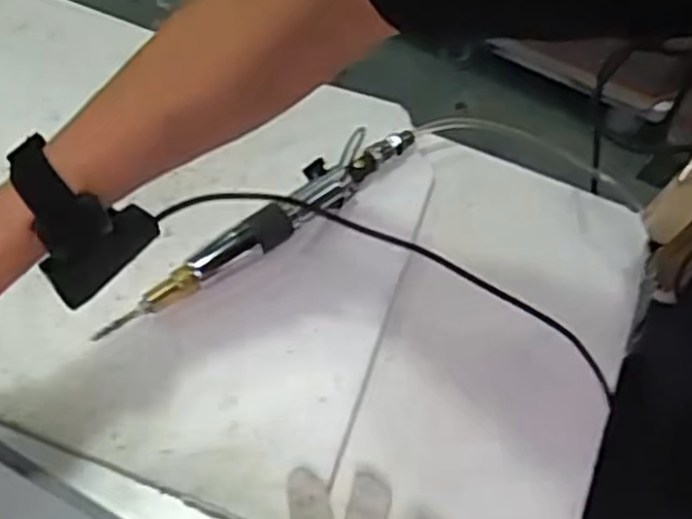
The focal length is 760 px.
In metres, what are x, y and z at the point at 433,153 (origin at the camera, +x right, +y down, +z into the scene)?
(0.080, -0.100, 0.719)

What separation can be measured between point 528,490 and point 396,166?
0.944 ft

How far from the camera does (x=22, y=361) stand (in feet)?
1.843

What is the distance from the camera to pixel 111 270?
0.445m

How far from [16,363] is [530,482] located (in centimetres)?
39.2

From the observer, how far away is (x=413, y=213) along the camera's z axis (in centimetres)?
66.7

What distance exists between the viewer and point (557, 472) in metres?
0.589

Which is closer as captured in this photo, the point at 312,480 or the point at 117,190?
the point at 117,190

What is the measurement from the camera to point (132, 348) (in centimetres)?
56.6

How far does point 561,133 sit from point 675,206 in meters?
0.182

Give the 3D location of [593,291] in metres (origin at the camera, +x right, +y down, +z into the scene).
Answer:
(0.200, 0.025, 0.648)

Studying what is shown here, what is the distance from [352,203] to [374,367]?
14.2 centimetres

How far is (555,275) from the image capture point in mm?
654

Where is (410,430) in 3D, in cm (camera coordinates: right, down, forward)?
(4.6, 12.6, 58.1)

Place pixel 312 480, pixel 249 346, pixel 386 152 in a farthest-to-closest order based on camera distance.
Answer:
pixel 386 152, pixel 249 346, pixel 312 480

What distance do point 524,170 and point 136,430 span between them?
0.423 m

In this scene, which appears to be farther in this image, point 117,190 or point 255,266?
point 255,266

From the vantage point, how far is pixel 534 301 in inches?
25.22

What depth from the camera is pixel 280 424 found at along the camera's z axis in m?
0.555

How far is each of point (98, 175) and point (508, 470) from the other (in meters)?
0.372

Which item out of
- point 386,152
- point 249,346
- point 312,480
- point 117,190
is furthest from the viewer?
point 386,152

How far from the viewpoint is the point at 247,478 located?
0.527 m

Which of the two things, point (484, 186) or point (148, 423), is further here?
point (484, 186)
